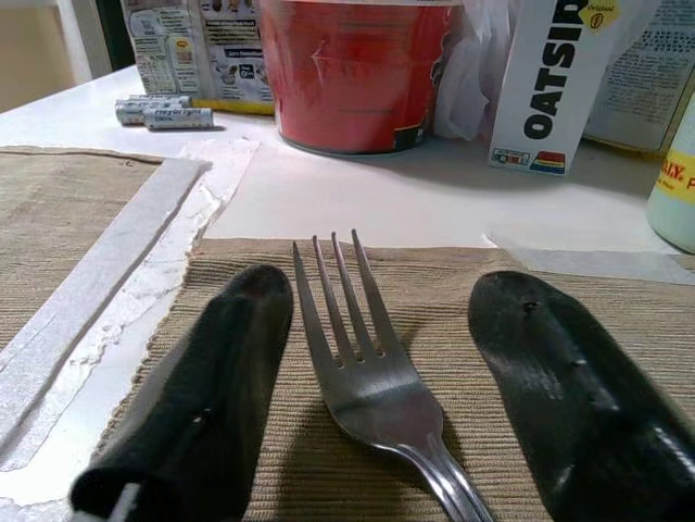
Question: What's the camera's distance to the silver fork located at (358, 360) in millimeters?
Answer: 123 mm

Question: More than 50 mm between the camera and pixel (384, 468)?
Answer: yep

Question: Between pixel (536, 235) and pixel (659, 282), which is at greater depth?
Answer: pixel (536, 235)

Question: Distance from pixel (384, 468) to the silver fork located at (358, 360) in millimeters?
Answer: 32 mm

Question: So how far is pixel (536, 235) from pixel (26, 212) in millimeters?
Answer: 227 mm

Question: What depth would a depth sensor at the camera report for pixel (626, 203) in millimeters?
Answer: 222 mm

